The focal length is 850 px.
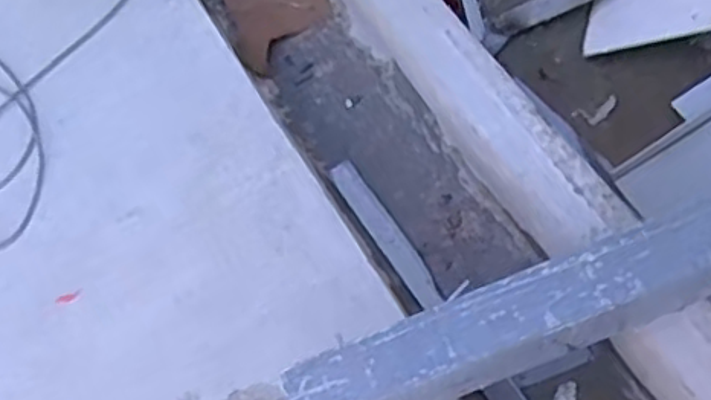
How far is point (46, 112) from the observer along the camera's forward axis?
1.889 metres

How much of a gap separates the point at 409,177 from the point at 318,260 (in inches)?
12.69

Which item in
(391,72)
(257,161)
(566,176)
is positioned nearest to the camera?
(566,176)

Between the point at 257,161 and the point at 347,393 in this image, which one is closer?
the point at 347,393

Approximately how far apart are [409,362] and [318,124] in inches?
31.02

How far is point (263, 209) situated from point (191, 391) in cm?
37.1

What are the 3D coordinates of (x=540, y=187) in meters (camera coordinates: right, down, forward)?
(0.331, -0.023, 1.507)

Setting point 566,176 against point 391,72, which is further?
point 391,72

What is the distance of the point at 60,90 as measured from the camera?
1.912m

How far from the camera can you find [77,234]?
1.755 metres

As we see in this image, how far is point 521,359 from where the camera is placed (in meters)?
1.266

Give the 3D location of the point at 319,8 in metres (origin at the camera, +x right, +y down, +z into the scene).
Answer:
(-0.083, -0.453, 2.046)

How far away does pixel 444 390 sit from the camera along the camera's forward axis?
4.153 ft

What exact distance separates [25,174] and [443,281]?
90.9 centimetres

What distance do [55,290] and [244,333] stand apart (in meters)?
0.412

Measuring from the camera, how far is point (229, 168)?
5.689 feet

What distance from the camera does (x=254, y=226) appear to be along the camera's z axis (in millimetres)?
1672

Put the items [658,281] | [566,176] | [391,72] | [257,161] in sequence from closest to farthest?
[658,281] < [566,176] < [257,161] < [391,72]

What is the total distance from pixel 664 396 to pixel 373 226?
2.175ft

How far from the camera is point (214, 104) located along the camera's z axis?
1795 millimetres

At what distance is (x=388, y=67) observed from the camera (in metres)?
1.942

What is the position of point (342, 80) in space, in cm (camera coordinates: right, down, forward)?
(-2.7, -27.2, 195.6)
